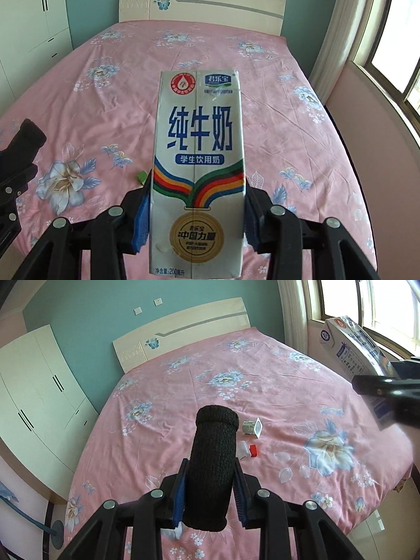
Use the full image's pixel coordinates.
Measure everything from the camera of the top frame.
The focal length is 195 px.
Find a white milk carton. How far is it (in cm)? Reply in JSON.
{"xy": [198, 173], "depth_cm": 9.7}
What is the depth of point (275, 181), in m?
0.574
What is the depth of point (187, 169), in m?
0.097
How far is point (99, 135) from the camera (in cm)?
65.9
